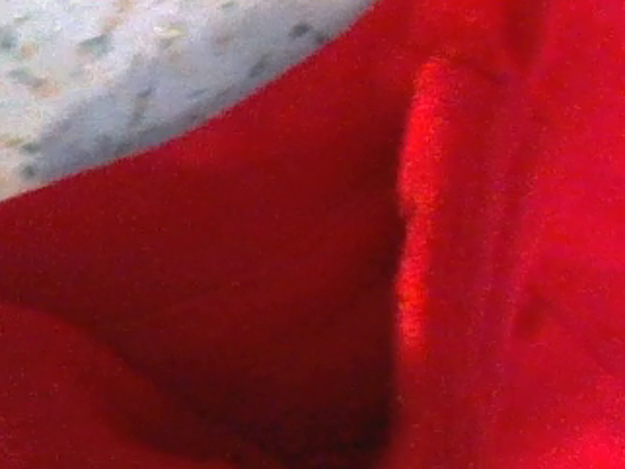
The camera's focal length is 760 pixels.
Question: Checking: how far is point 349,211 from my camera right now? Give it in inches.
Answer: Approx. 4.1 inches

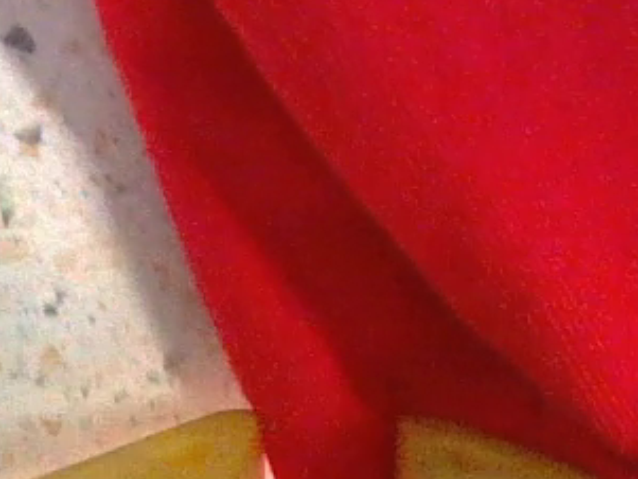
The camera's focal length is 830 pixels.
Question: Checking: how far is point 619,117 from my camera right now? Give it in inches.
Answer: Approx. 3.4 inches

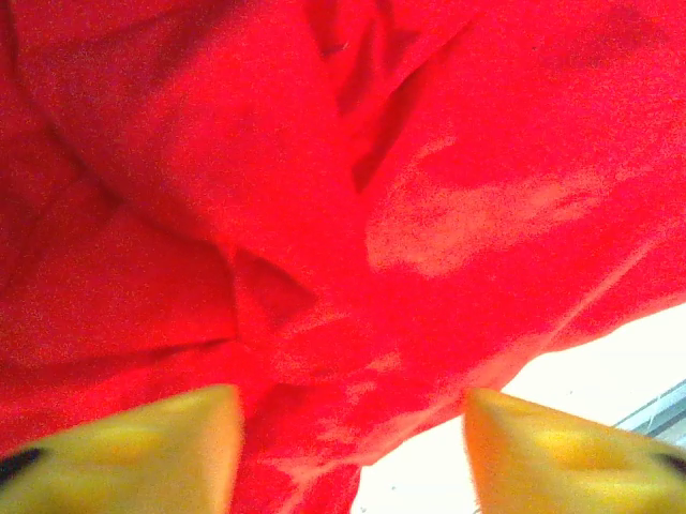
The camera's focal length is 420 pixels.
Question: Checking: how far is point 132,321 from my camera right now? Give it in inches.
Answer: Approx. 5.4 inches

